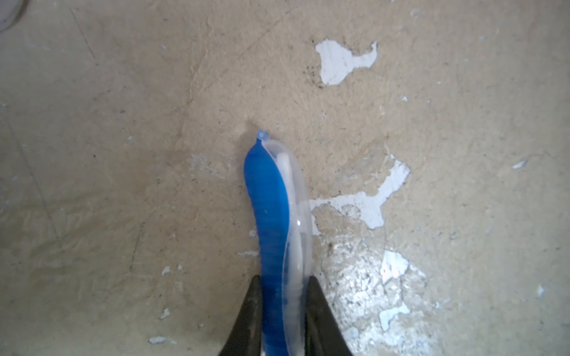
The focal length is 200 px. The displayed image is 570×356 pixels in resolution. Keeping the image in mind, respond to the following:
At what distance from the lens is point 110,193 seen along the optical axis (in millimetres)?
98

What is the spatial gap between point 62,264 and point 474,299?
0.671 ft

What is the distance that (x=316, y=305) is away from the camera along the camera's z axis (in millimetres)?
75

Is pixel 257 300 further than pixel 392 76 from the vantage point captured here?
No

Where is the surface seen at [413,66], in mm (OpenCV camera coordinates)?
(64, -50, 98)

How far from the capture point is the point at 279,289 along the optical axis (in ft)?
0.282

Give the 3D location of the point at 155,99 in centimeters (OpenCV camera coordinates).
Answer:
(-6.3, -3.5, 9.8)

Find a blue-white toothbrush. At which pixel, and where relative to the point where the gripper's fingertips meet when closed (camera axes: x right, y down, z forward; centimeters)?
[276,213], offset (-0.3, -3.5, -0.9)

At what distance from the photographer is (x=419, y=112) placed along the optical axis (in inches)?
3.87

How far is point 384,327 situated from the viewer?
9.9cm

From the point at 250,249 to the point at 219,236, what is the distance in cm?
1.7

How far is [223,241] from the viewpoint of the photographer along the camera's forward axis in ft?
0.322

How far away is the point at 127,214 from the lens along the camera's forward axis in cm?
9.8

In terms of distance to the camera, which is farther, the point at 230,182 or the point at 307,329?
the point at 230,182

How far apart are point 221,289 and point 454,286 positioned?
0.380 ft

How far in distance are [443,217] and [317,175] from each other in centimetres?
6.5

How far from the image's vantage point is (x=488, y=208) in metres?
0.099
